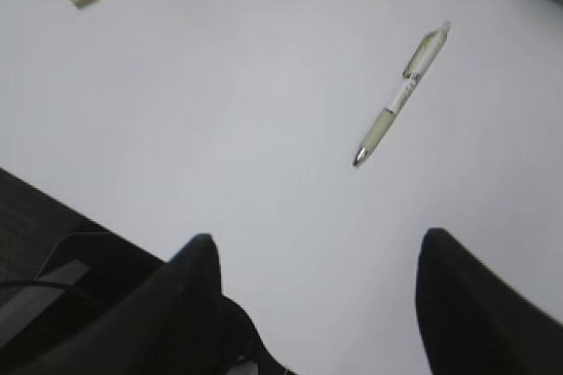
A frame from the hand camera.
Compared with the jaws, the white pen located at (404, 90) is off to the right.
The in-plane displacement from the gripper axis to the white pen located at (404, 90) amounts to 2.9 in to the right and 1.6 in down.
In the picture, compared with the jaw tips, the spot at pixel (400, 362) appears lower.
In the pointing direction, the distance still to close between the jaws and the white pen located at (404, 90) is 11.6 in.
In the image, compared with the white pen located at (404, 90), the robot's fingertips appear lower.
